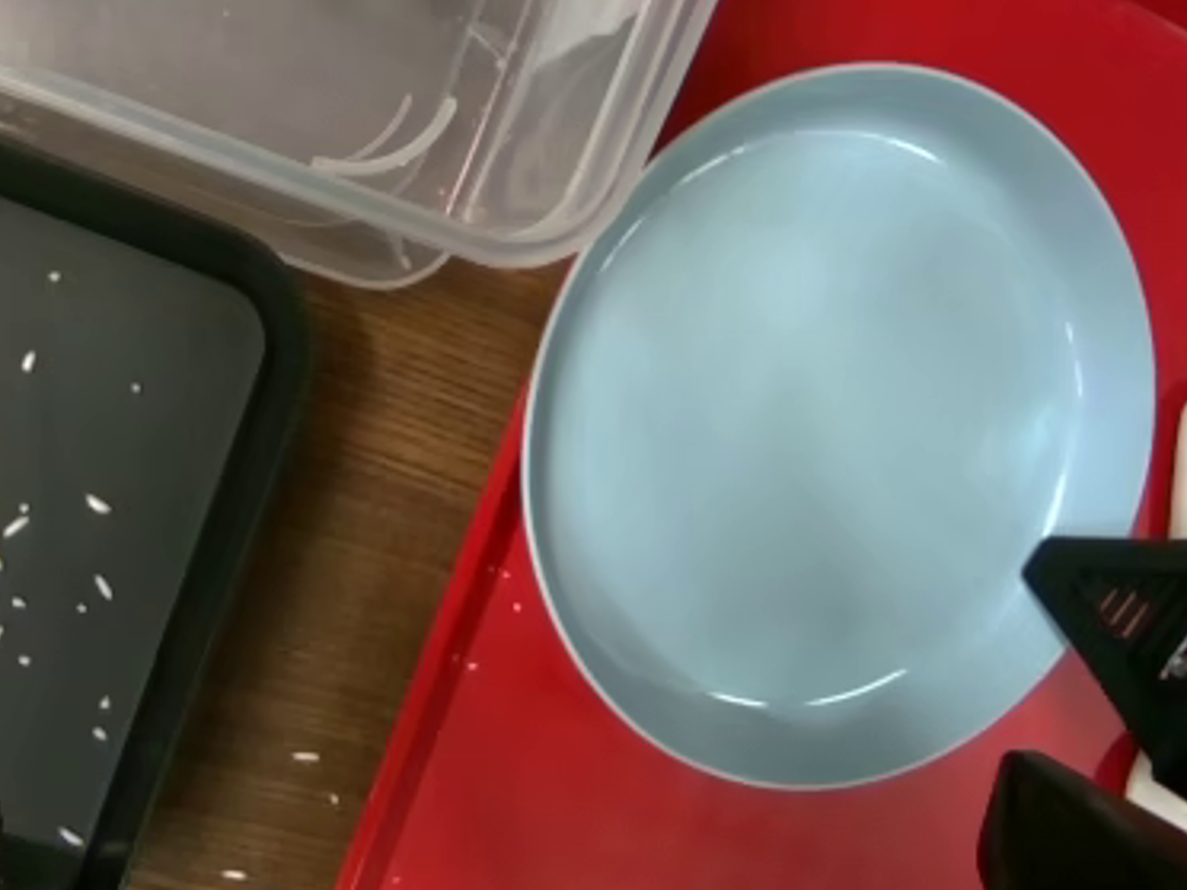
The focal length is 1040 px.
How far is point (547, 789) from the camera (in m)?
0.283
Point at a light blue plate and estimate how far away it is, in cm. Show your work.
Pixel: (847, 387)
Opposite edges: (657, 746), (1016, 109)
Apparent size = √((1016 - 657)² + (746 - 109)²) = 731 px
True size ≈ 19.2 cm
Distance = focal length × true size / apparent size = 1040 × 19.2 / 731 = 27.3 cm
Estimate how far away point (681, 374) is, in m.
0.274
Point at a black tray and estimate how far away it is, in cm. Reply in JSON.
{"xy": [173, 314], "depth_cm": 24.9}
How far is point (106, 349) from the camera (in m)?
0.247
